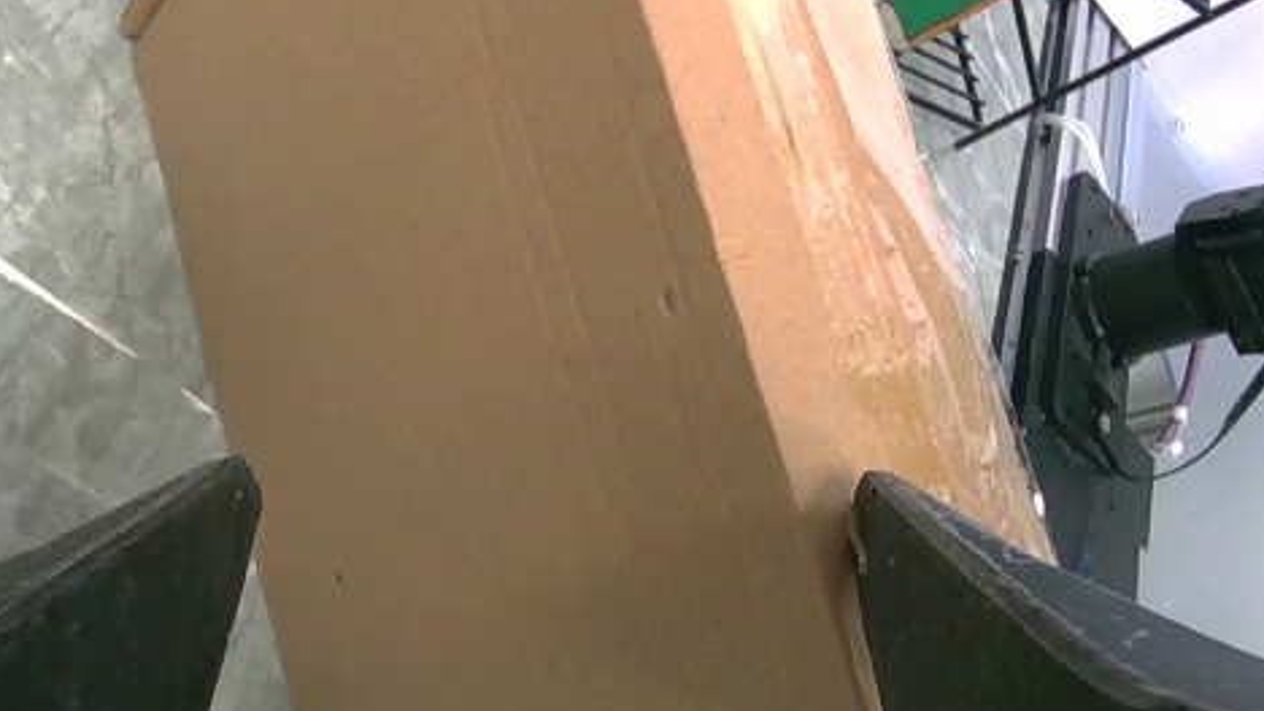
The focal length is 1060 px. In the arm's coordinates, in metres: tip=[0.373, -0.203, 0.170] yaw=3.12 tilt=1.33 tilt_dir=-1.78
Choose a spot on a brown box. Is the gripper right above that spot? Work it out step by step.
Brown box: at (576, 290)
Going straight down, the gripper lands at: (198, 620)
Gap right in the picture ≈ 0.008 m
Gap up in the picture ≈ 0.036 m
Picture right, in the arm's axes = (cos(yaw), sin(yaw)) = (cos(3.12), sin(3.12)) = (-1.000, 0.022)
Picture up, in the arm's axes = (-sin(yaw), cos(yaw)) = (-0.022, -1.000)
Move = gap right * picture right + gap up * picture up = 0.008 * (-1.000, 0.022) + 0.036 * (-0.022, -1.000) = (-0.009, -0.036) m
Target = tip + move = (0.373, -0.203) + (-0.009, -0.036) = (0.364, -0.239) m
Length of the move = sqrt((-0.009)^2 + (-0.036)^2) = 0.037 m
Lined up (within 0.02 m)? 0.037 >= 0.02, so no
